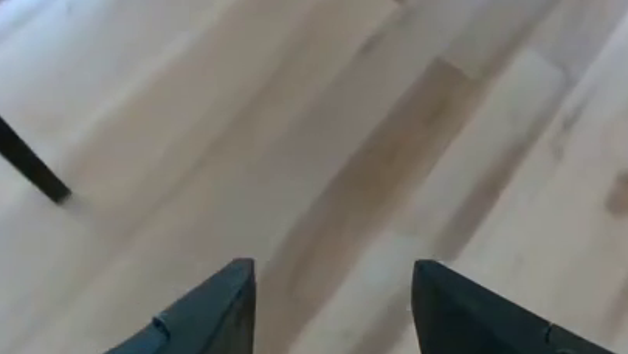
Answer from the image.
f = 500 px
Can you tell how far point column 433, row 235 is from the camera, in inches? The camera is separated from point column 433, row 235 by 11.9 inches.
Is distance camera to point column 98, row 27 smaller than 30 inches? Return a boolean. true
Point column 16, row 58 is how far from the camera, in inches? In camera coordinates, point column 16, row 58 has a depth of 12.5 inches.
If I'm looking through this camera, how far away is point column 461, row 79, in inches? Along the camera's viewing axis, point column 461, row 79 is 13.7 inches out.
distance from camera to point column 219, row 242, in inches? Point column 219, row 242 appears at a camera distance of 11.3 inches.
